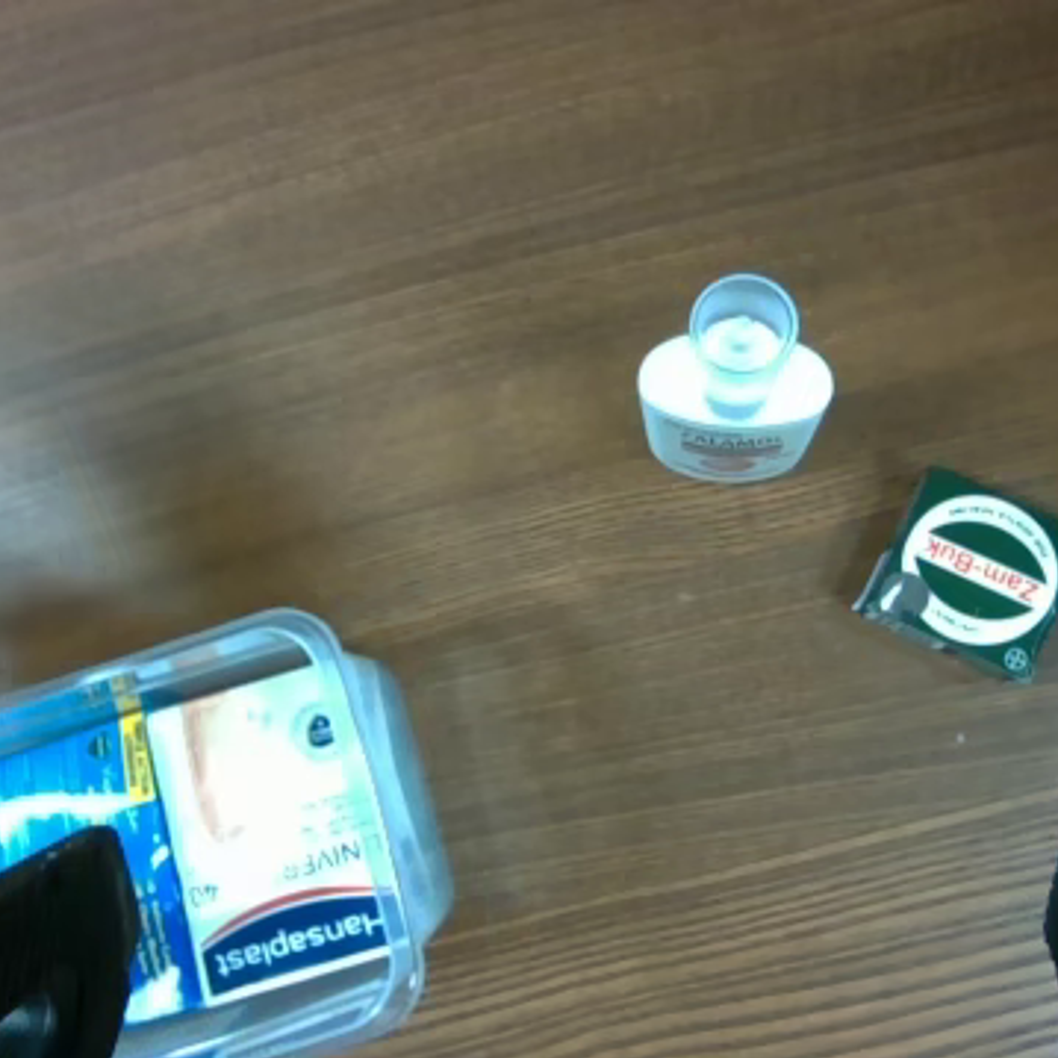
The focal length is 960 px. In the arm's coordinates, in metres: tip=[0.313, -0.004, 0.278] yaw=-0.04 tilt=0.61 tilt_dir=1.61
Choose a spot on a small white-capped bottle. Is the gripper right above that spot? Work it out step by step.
Small white-capped bottle: pixel (732, 381)
Where the gripper would land: (659, 745)
Error right in the image: about 0.024 m
Error up in the image: about 0.112 m
Image right, in the arm's axes = (cos(yaw), sin(yaw)) = (cos(-0.04), sin(-0.04)) = (0.999, -0.040)
Image up, in the arm's axes = (-sin(yaw), cos(yaw)) = (0.040, 0.999)
Move = error right * image right + error up * image up = 0.024 * (0.999, -0.040) + 0.112 * (0.040, 0.999) = (0.028, 0.111) m
Target = tip + move = (0.313, -0.004) + (0.028, 0.111) = (0.341, 0.107) m
Length of the move = sqrt(0.028^2 + 0.111^2) = 0.114 m
Lined up (within 0.02 m)? 0.114 >= 0.02, so no
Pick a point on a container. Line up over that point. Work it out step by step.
Container: pixel (275, 820)
Where the gripper would land: (659, 745)
Error right in the image: about -0.138 m
Error up in the image: about -0.027 m
Image right, in the arm's axes = (cos(yaw), sin(yaw)) = (cos(-0.04), sin(-0.04)) = (0.999, -0.040)
Image up, in the arm's axes = (-sin(yaw), cos(yaw)) = (0.040, 0.999)
Move = error right * image right + error up * image up = -0.138 * (0.999, -0.040) + (-0.027) * (0.040, 0.999) = (-0.139, -0.021) m
Target = tip + move = (0.313, -0.004) + (-0.139, -0.021) = (0.174, -0.025) m
Length of the move = sqrt((-0.139)^2 + (-0.021)^2) = 0.141 m
Lined up already (within 0.02 m)? 0.141 >= 0.02, so no
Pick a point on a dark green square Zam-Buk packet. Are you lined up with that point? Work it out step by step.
Dark green square Zam-Buk packet: pixel (968, 587)
Where the gripper would land: (659, 745)
Error right in the image: about 0.116 m
Error up in the image: about 0.061 m
Image right, in the arm's axes = (cos(yaw), sin(yaw)) = (cos(-0.04), sin(-0.04)) = (0.999, -0.040)
Image up, in the arm's axes = (-sin(yaw), cos(yaw)) = (0.040, 0.999)
Move = error right * image right + error up * image up = 0.116 * (0.999, -0.040) + 0.061 * (0.040, 0.999) = (0.118, 0.056) m
Target = tip + move = (0.313, -0.004) + (0.118, 0.056) = (0.431, 0.052) m
Length of the move = sqrt(0.118^2 + 0.056^2) = 0.131 m
Lined up (within 0.02 m)? 0.131 >= 0.02, so no
